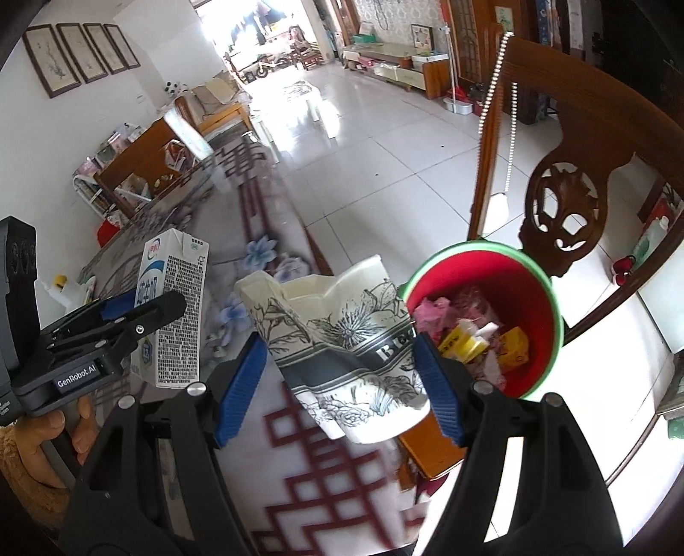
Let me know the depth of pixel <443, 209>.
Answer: ~124.7 centimetres
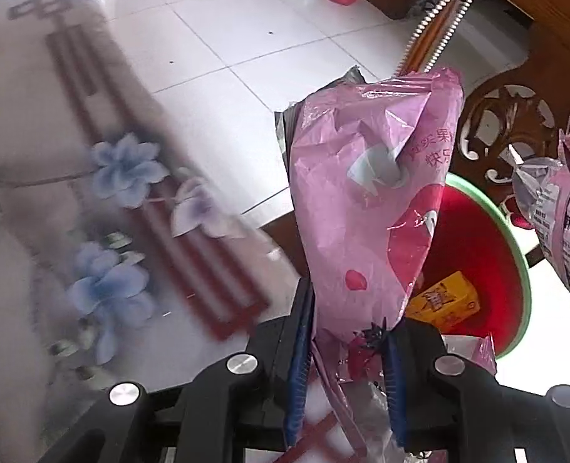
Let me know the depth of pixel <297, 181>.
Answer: ~9.9 centimetres
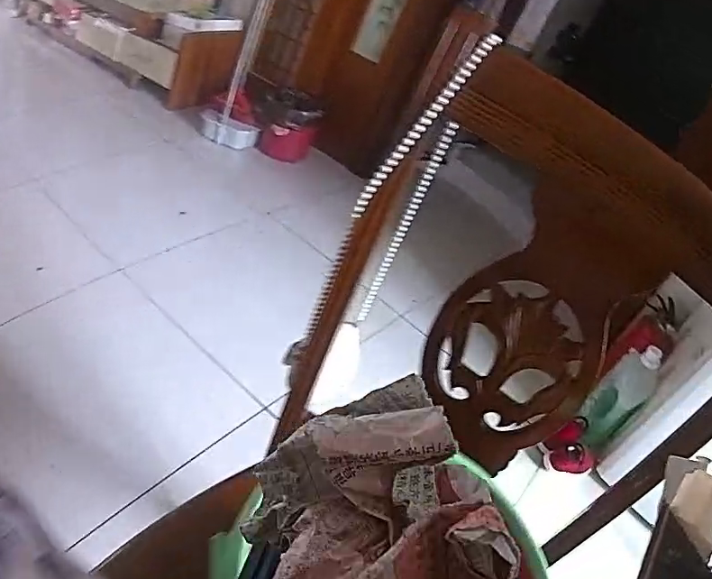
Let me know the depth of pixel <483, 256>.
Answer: ~215.4 centimetres
